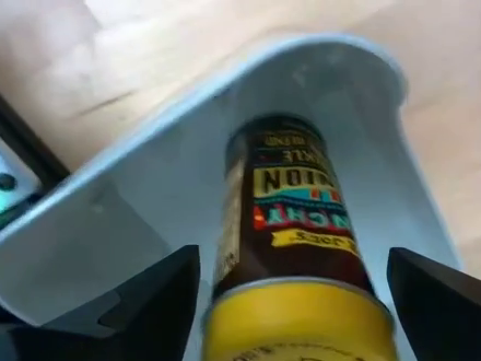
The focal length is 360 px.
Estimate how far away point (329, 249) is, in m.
0.087
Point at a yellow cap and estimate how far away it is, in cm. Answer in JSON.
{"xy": [298, 339], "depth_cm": 7.2}
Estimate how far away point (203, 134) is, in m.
0.169
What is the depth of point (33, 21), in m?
0.147
